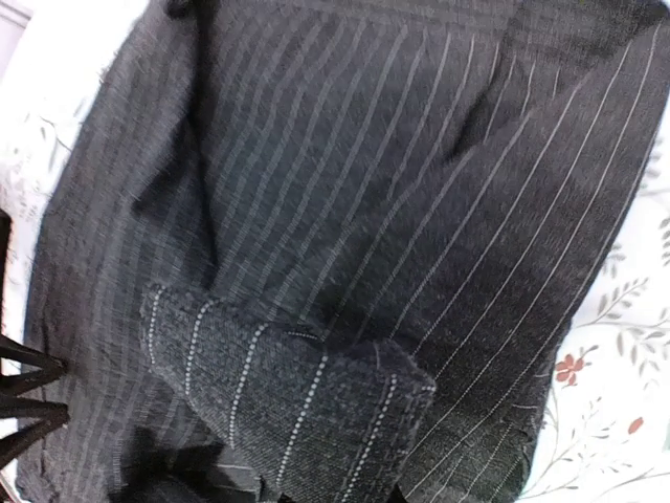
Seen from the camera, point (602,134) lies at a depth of 4.6 inches.
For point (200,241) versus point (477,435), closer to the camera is point (477,435).
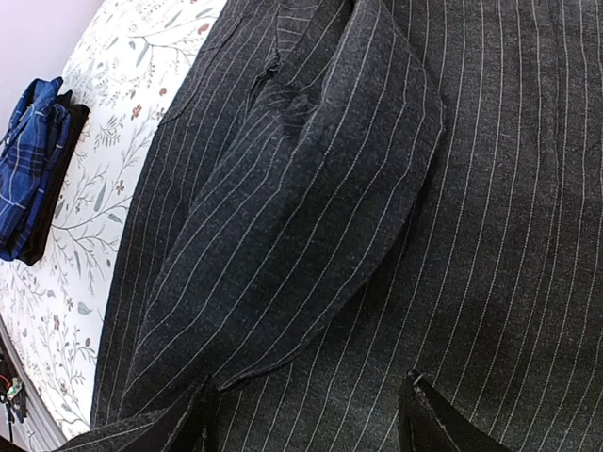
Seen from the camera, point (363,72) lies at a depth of 5.4 inches.
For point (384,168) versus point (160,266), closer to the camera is point (384,168).
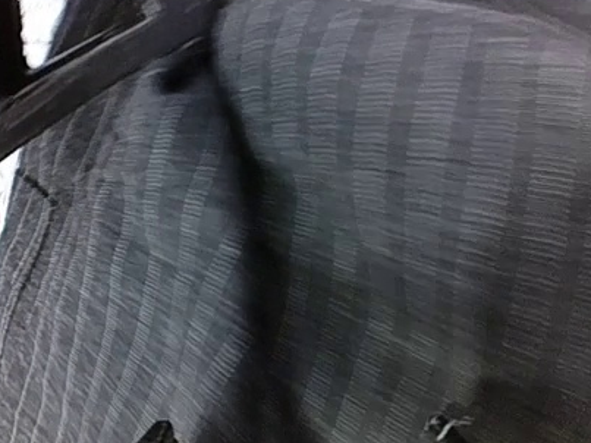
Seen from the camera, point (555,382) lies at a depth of 3.4 inches.
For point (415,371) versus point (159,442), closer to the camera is point (159,442).
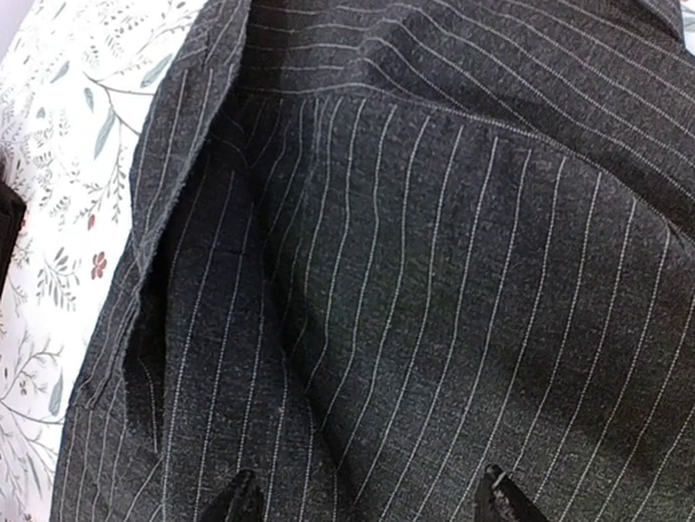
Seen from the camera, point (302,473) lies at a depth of 5.6 inches.
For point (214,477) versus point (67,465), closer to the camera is point (214,477).
